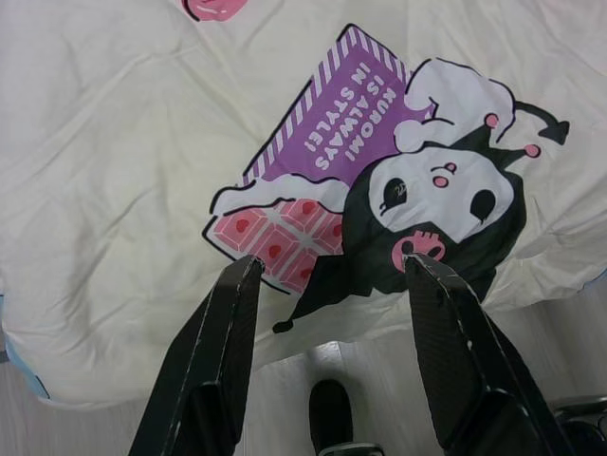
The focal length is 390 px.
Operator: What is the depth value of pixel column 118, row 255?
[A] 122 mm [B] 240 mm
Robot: [B]
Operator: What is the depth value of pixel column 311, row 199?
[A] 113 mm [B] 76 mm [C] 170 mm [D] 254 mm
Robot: [D]
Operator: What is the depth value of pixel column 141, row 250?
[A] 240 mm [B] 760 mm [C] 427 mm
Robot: [A]
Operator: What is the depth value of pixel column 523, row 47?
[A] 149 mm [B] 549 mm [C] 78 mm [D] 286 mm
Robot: [D]
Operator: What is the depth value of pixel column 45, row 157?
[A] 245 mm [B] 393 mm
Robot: [A]
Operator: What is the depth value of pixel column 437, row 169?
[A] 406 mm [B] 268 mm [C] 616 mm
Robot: [B]
